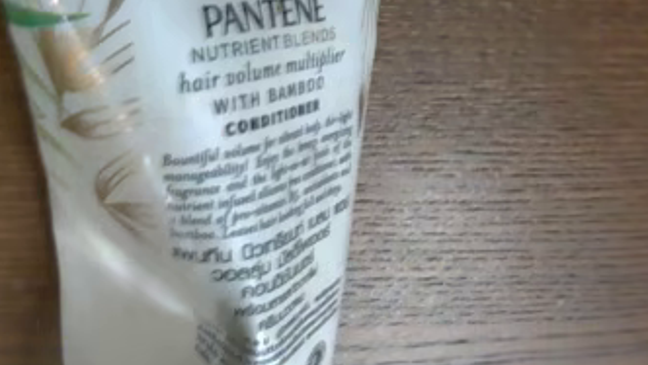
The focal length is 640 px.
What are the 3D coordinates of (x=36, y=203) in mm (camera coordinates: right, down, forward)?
(-62, 5, 129)

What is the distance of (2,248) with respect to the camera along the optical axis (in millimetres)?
132

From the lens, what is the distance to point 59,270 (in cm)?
13.7

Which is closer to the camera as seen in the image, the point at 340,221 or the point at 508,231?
the point at 340,221

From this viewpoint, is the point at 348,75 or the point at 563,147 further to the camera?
the point at 563,147

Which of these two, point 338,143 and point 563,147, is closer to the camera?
point 338,143

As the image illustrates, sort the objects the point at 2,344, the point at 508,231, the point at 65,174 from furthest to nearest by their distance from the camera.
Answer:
1. the point at 508,231
2. the point at 2,344
3. the point at 65,174

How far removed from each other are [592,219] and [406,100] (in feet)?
0.210

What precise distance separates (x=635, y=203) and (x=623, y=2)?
2.14 inches

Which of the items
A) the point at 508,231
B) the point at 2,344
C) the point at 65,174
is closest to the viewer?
the point at 65,174

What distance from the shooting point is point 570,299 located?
18.5cm

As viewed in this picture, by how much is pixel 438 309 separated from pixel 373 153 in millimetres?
53

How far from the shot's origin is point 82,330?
14.4 centimetres

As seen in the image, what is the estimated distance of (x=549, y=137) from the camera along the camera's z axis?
0.155m

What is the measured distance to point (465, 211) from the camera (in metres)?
0.160

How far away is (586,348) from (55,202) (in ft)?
0.506

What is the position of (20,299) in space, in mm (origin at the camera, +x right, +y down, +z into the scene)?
(-71, 28, 139)

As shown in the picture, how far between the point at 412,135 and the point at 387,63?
0.74 inches

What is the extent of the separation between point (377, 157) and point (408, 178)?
0.010 meters

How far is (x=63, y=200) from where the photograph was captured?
126 millimetres

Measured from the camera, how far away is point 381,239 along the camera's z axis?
158 millimetres

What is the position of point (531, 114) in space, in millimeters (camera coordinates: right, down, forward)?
(45, -15, 151)

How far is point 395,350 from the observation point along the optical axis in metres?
0.178
